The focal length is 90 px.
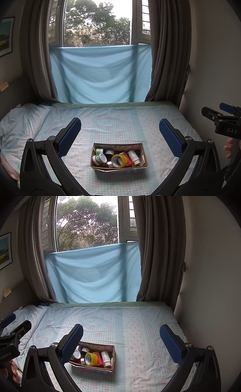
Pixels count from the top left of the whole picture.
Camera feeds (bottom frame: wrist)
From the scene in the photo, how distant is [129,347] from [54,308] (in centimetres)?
98.1

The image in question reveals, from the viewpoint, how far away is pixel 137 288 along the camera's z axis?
1.18 metres

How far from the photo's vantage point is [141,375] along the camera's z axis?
414mm

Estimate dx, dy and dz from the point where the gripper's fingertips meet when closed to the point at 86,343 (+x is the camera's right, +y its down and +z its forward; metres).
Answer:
(-0.228, 0.256, 0.410)

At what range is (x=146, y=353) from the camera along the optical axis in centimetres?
54.7

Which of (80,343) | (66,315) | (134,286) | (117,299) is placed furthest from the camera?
(117,299)

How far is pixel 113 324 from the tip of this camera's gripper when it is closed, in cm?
68.0

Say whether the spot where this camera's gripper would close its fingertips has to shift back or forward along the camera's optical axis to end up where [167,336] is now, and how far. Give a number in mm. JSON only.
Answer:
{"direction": "back", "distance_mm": 38}

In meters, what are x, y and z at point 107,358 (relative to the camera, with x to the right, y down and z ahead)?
(-0.082, 0.373, 0.496)

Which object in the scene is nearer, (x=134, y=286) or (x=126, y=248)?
(x=126, y=248)

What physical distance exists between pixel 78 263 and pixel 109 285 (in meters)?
0.48

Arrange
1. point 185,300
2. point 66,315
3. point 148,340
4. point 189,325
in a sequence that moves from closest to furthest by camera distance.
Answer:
point 148,340, point 189,325, point 185,300, point 66,315

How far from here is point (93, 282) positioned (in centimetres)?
110.6

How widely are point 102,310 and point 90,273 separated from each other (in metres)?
0.47

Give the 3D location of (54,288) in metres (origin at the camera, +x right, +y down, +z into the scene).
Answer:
(-1.027, -0.170, 1.163)

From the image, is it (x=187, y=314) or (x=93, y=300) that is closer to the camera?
(x=187, y=314)

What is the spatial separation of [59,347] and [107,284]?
1090mm

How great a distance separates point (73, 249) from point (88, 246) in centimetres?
20.7

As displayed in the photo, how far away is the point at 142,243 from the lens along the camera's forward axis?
0.73 metres

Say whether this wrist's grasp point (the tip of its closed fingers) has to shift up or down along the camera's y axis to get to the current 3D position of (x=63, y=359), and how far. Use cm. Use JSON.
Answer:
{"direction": "down", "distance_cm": 1.9}

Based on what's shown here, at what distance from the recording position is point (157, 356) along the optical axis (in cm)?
51.4

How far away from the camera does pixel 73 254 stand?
91.1 centimetres

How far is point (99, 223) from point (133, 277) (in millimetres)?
780

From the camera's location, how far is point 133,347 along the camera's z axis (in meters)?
0.60

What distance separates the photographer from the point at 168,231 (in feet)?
1.97

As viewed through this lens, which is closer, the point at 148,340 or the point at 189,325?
the point at 148,340

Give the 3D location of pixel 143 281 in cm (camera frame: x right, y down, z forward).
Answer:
(22.8, -18.0, 91.3)
